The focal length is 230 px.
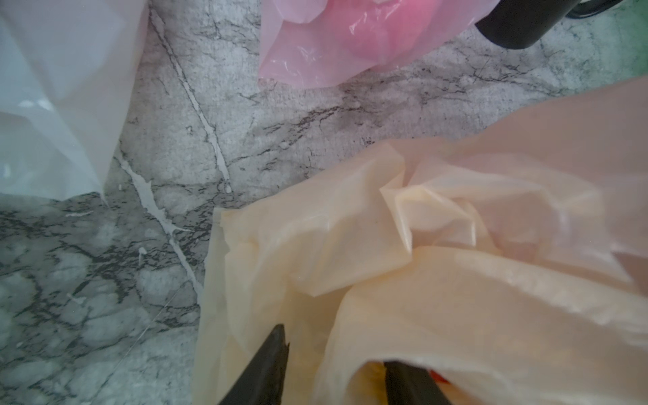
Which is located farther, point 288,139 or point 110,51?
point 288,139

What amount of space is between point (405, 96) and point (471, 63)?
75mm

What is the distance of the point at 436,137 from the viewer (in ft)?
0.587

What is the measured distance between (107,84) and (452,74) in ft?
0.757

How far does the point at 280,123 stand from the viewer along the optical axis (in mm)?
162

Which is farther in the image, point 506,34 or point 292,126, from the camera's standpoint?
point 506,34

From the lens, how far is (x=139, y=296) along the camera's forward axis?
13.0 cm

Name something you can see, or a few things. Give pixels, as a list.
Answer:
- bag [350,245]

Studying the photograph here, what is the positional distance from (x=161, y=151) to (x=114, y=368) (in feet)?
0.387

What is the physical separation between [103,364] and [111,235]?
6.5cm

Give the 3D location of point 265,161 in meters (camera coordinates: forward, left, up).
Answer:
(0.155, 0.045, 0.029)

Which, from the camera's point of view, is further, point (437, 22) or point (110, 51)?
point (437, 22)

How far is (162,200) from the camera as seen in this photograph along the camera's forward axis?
0.462ft

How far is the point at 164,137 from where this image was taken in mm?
148

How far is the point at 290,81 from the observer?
161 millimetres

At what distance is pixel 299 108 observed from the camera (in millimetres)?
166

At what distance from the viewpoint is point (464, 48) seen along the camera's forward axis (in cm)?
20.1

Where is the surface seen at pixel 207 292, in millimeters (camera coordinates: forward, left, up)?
(135, 74, -48)
